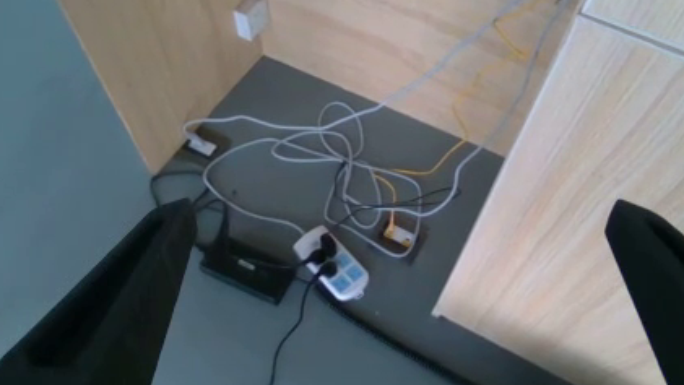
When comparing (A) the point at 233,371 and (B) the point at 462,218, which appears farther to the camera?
(B) the point at 462,218

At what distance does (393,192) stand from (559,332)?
474 millimetres

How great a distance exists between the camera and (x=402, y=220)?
115.9 cm

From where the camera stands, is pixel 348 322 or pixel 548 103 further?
pixel 348 322

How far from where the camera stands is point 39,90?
1328 millimetres

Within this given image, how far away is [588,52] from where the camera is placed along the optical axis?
47.5 centimetres

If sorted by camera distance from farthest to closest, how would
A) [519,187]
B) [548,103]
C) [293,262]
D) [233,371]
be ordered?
[293,262] > [233,371] > [519,187] > [548,103]

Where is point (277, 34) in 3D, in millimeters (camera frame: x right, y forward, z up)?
(-151, 1327, 371)

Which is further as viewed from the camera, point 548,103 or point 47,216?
point 47,216

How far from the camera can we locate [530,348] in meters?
0.946

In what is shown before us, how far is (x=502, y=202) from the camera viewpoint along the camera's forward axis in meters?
0.681

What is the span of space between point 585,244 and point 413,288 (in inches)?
18.58

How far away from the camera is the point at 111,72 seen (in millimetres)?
1006

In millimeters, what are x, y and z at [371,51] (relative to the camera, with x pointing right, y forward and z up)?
(67, 1220, 309)

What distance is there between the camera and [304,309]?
41.88 inches

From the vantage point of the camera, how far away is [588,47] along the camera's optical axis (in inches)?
18.56

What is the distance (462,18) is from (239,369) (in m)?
0.784

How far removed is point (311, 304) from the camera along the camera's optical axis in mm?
1070

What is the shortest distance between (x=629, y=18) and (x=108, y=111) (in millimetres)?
1161

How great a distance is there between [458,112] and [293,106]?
389mm

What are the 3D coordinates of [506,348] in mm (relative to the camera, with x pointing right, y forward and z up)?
(311, 989, -294)

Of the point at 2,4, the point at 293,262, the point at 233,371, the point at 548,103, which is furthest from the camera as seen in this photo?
the point at 2,4

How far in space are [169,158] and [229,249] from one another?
0.918 ft
